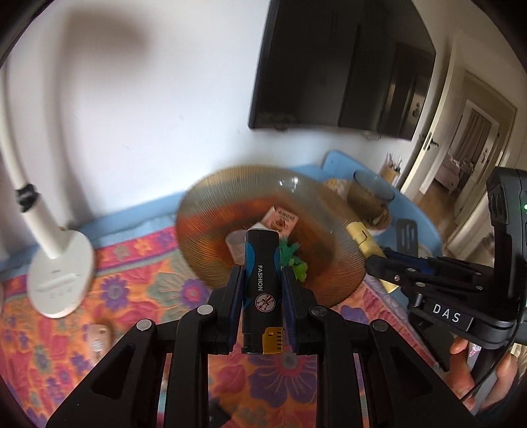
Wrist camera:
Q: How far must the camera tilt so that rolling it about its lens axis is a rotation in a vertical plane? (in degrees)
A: 42 deg.
